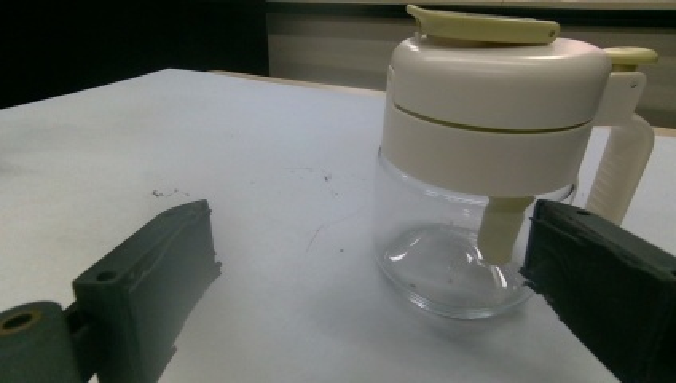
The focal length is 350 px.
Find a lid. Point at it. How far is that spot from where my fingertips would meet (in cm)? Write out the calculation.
Where the fingertips would meet: at (364, 211), depth ≈ 11.2 cm
Lid: at (485, 72), depth ≈ 10.8 cm
Ahead = object depth − fingertip depth = 10.8 − 11.2 = -0.4 cm
Right of the fingertips ≈ 3.7 cm
Down from the fingertips ≈ -4.3 cm
Straight-line distance = √(ahead² + right² + down²) = √((-0.4)² + 3.7² + (-4.3)²) = 5.7 cm
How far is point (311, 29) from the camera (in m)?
1.472
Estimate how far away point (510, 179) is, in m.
0.119
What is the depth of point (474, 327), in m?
0.158
